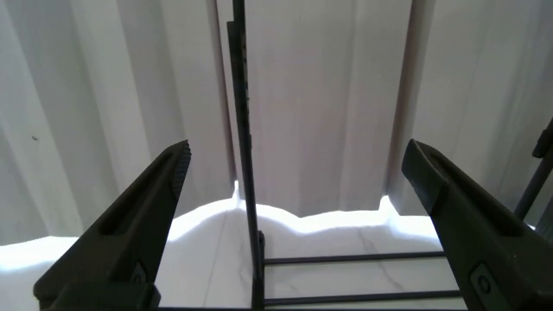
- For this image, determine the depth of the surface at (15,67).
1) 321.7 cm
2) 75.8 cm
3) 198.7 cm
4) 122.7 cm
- 2)
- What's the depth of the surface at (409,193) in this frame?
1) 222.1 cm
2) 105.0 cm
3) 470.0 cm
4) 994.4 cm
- 2)
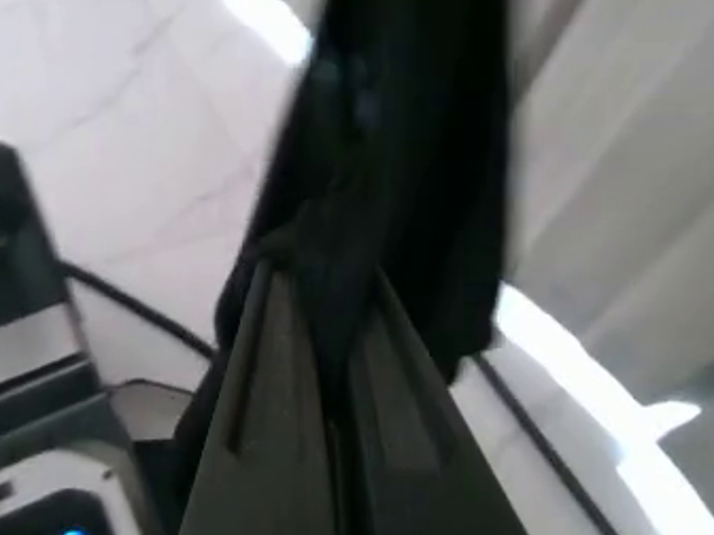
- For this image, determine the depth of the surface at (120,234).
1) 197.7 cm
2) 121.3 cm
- 2)
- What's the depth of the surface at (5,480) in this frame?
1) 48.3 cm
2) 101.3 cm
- 1)
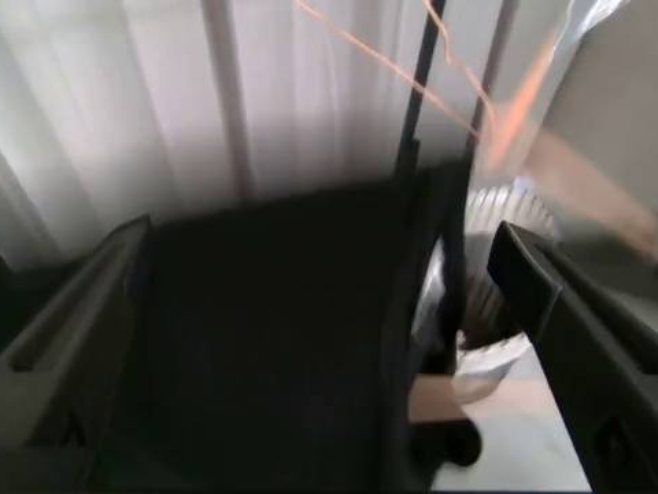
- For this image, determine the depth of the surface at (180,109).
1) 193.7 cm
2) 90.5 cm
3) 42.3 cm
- 2)
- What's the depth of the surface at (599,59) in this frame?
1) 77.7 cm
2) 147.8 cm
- 2)
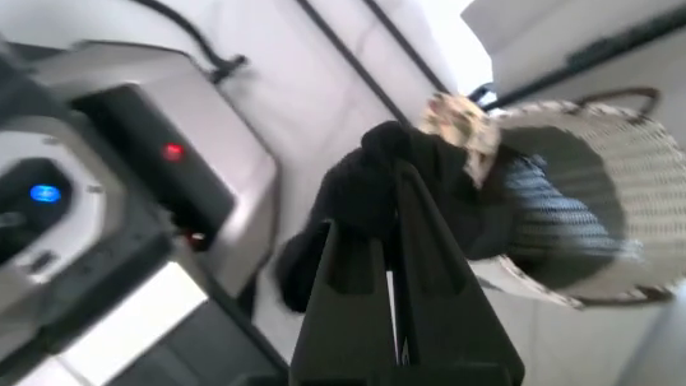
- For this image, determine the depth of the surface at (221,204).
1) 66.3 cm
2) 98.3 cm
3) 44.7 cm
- 1)
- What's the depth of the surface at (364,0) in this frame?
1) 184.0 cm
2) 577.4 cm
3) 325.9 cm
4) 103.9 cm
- 4)
